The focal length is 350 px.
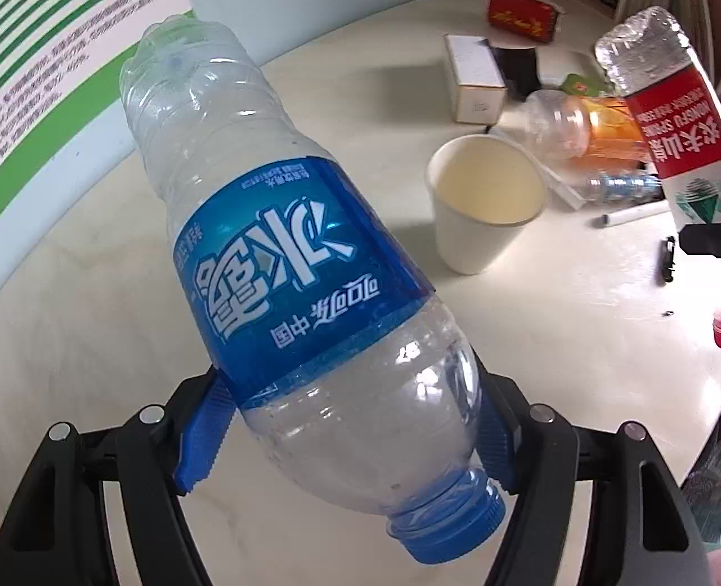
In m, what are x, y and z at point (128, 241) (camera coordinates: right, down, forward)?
(-0.284, -0.058, 0.355)

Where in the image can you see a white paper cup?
(484, 201)

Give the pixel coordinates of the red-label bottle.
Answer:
(679, 119)

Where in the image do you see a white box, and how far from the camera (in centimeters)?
(476,71), 26.8 centimeters

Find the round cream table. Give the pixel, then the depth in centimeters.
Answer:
(121, 305), 32.4 centimeters

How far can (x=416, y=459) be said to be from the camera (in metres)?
0.082

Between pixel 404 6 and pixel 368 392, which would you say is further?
pixel 404 6

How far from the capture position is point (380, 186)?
1.111ft

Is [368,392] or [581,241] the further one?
[581,241]

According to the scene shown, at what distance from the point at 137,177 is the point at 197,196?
415 millimetres

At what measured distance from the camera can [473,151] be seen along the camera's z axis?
0.749 ft

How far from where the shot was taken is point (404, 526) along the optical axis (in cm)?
8.9

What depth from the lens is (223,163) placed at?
101 millimetres

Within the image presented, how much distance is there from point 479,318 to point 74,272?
490 mm

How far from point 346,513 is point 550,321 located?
235 millimetres

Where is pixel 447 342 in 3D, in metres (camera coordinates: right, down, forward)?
(0.023, 0.013, 0.090)

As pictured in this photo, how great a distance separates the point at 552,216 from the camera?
31.0 cm

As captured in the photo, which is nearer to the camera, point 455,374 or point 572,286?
point 455,374

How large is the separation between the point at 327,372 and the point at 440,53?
1.644 feet

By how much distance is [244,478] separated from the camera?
0.253 m

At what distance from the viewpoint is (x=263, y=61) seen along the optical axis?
426 millimetres

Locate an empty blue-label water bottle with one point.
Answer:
(290, 271)
